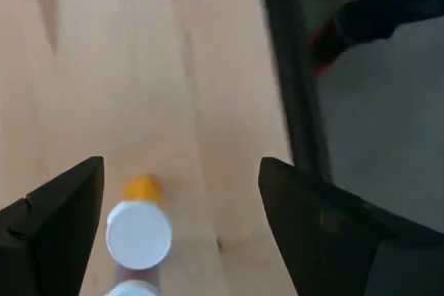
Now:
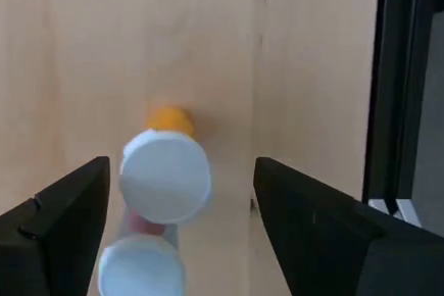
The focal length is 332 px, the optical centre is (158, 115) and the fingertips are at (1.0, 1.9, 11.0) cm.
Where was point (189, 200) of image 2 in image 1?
[158, 250]
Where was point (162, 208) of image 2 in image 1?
[141, 259]
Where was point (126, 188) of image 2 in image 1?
[113, 249]
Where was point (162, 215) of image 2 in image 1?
[141, 264]
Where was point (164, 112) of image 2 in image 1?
[136, 181]
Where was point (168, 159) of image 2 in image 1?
[139, 223]
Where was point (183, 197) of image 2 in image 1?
[154, 249]
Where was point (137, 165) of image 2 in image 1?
[117, 231]
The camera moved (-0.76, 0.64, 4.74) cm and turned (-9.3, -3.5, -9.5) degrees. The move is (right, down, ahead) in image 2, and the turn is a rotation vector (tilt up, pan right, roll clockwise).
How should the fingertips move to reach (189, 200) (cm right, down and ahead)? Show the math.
Same point in image 1: (158, 250)
Lens distortion: small
Without the rotation = (158, 250) rotated by (9.3, 3.5, 9.5) degrees = (161, 191)
Disparity in x = 161 − 189 = -28 px
Pixels from centre = 161 − 158 = 3 px
Depth = (focal length × move right − pixels from centre × move ahead) ÷ disparity = (332 × (-0.76) − 3 × 4.74) ÷ (-28) = (-252.32 − 14.22) ÷ (-28) = -266.54 ÷ (-28) = 9.5 cm
Right of the camera = (x − centre x) × depth ÷ focal length = (189 − 158) × 9.5 ÷ 332 = 0.9 cm
Down from the camera = (y − centre y) × depth ÷ focal length = (200 − 115) × 9.5 ÷ 332 = 2.4 cm
From the fingertips = (right, down, depth) − fingertips = (0.9, 2.4, 9.5) − (1.0, 1.9, 11.0) = (-0.1, 0.5, -1.5) cm
Would closing now pinch that exact spot? yes
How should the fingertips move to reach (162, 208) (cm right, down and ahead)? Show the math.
Same point in image 1: (141, 259)
Lens distortion: small
Without the rotation = (141, 259) rotated by (9.3, 3.5, 9.5) degrees = (144, 196)
Disparity in x = 144 − 162 = -18 px
Pixels from centre = 144 − 158 = -14 px
Depth = (focal length × move right − pixels from centre × move ahead) ÷ disparity = (332 × (-0.76) − (-14) × 4.74) ÷ (-18) = (-252.32 − (-66.36)) ÷ (-18) = -185.96 ÷ (-18) = 10.3 cm
Right of the camera = (x − centre x) × depth ÷ focal length = (162 − 158) × 10.3 ÷ 332 = 0.1 cm
Down from the camera = (y − centre y) × depth ÷ focal length = (208 − 115) × 10.3 ÷ 332 = 2.9 cm
From the fingertips = (right, down, depth) − fingertips = (0.1, 2.9, 10.3) − (1.0, 1.9, 11.0) = (-0.9, 1.0, -0.7) cm
Would closing now pinch that exact spot? yes
